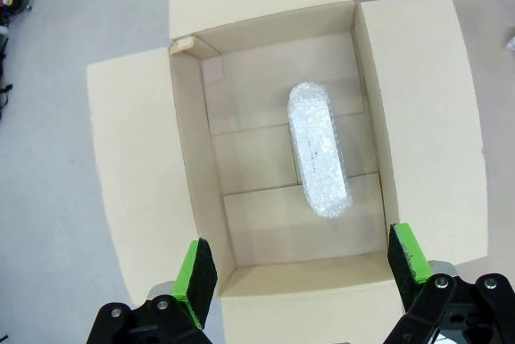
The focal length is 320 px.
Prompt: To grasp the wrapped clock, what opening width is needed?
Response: Close to 53 mm.

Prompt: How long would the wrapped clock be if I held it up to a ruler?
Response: Around 176 mm, longest side.

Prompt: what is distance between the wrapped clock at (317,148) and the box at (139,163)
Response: ~228 mm

